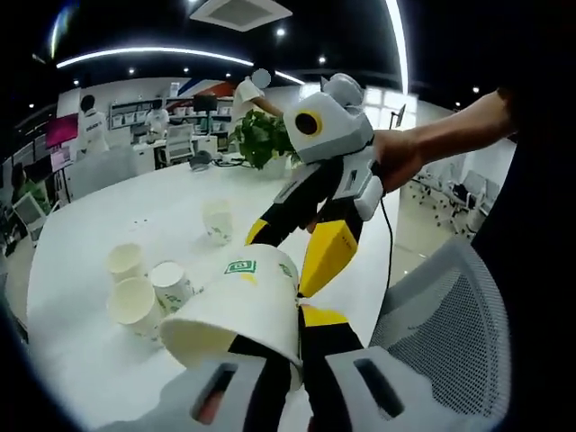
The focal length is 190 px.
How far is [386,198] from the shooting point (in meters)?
0.787

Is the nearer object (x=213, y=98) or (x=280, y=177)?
(x=280, y=177)

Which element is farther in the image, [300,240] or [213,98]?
[213,98]

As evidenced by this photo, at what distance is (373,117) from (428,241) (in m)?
3.970

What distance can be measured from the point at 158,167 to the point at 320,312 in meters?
3.131

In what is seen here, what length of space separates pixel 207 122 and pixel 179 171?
3.360 metres

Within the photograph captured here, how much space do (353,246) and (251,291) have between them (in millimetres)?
76

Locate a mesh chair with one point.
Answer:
[431,324]

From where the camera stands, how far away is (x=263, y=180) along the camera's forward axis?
2.691 feet

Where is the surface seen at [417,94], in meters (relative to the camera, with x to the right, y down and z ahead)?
(3.498, -3.405, 3.671)

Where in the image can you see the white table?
(108, 216)

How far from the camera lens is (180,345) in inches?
2.66

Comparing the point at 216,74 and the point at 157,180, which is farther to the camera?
the point at 216,74

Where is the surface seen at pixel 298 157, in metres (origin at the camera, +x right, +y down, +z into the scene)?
(0.024, -0.253, 0.805)

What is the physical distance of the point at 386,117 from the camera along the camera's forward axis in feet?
14.126

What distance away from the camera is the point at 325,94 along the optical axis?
0.141 m

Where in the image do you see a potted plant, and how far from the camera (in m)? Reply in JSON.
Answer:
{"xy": [261, 139], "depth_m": 0.701}

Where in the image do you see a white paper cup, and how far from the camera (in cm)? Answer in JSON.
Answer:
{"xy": [236, 304], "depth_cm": 6.6}

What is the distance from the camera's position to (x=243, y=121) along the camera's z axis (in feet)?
2.344

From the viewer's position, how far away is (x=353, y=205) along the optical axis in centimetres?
12.6

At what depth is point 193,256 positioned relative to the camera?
0.352 meters
